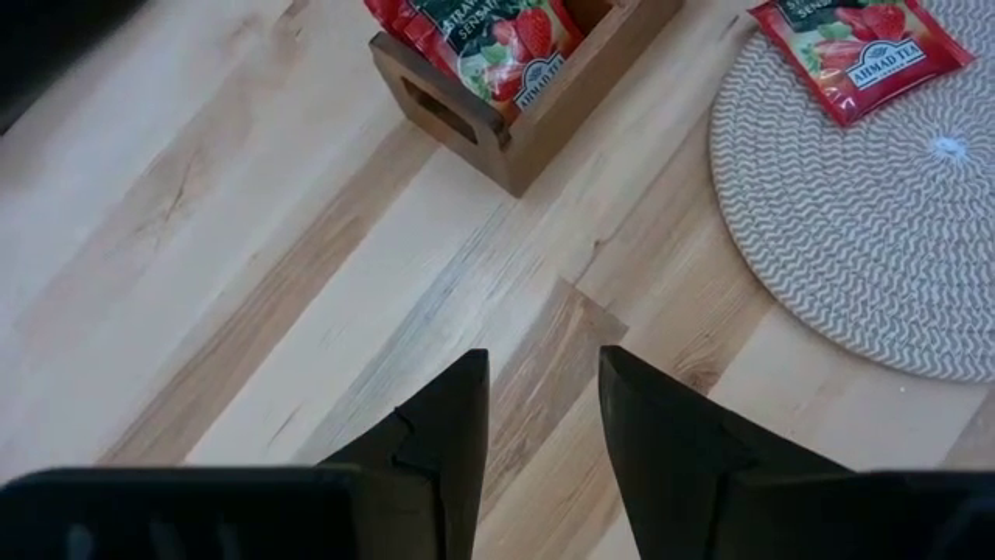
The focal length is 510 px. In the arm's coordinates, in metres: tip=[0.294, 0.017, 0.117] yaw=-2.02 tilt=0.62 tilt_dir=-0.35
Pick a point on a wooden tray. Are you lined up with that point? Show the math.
Wooden tray: at (513, 150)
Where the gripper would land if it went straight down: (544, 399)
Gap right in the picture ≈ -0.010 m
Gap up in the picture ≈ 0.097 m
Picture right, in the arm's axes = (cos(yaw), sin(yaw)) = (cos(-2.02), sin(-2.02)) = (-0.434, -0.901)
Picture up, in the arm's axes = (-sin(yaw), cos(yaw)) = (0.901, -0.434)
Move = gap right · picture right + gap up · picture up = -0.010 · (-0.434, -0.901) + 0.097 · (0.901, -0.434) = (0.092, -0.033) m
Goal = tip + move = (0.294, 0.017) + (0.092, -0.033) = (0.386, -0.016) m
Distance to move = √(0.092² + (-0.033)²) = 0.098 m
Lined up (within 0.02 m)? 0.098 ≥ 0.02, so no
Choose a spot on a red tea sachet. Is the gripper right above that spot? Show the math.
Red tea sachet: at (868, 47)
Where the gripper would land if it went straight down: (544, 399)
Gap right in the picture ≈ 0.152 m
Gap up in the picture ≈ 0.153 m
Picture right, in the arm's axes = (cos(yaw), sin(yaw)) = (cos(-2.02), sin(-2.02)) = (-0.434, -0.901)
Picture up, in the arm's axes = (-sin(yaw), cos(yaw)) = (0.901, -0.434)
Move = gap right · picture right + gap up · picture up = 0.152 · (-0.434, -0.901) + 0.153 · (0.901, -0.434) = (0.072, -0.203) m
Goal = tip + move = (0.294, 0.017) + (0.072, -0.203) = (0.366, -0.186) m
Distance to move = √(0.072² + (-0.203)²) = 0.215 m
Lined up (within 0.02 m)? 0.215 ≥ 0.02, so no
